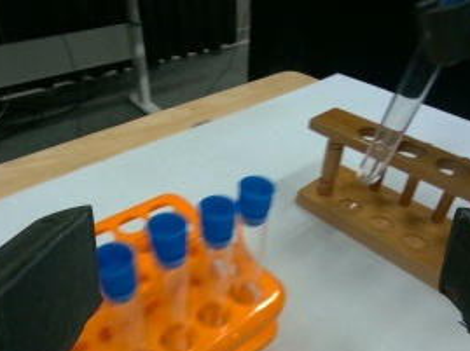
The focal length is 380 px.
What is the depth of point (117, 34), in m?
1.617
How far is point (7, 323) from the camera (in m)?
0.060
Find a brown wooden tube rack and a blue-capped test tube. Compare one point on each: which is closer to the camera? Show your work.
Brown wooden tube rack: pixel (399, 227), depth ~ 30.4 cm
Blue-capped test tube: pixel (119, 283), depth ~ 13.0 cm
Depths: 13.0 < 30.4
Answer: blue-capped test tube
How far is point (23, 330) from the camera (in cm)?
6.4
